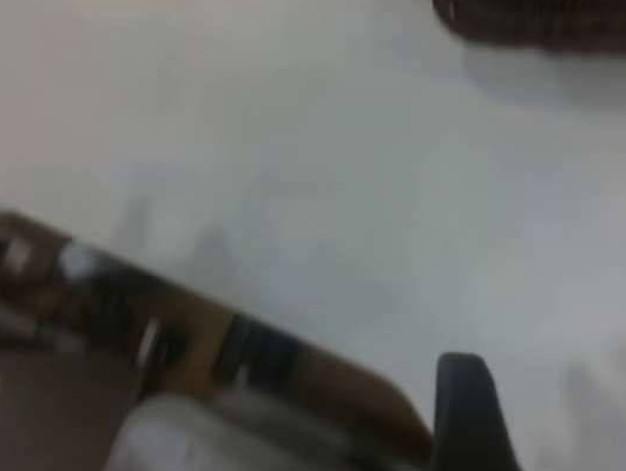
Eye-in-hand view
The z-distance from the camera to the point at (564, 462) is 38.3 cm.
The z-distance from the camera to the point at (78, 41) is 54.7 cm.
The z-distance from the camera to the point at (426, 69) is 44.7 cm.
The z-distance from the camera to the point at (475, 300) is 41.3 cm.
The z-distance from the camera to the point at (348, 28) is 46.9 cm.
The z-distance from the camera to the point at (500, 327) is 40.5 cm.
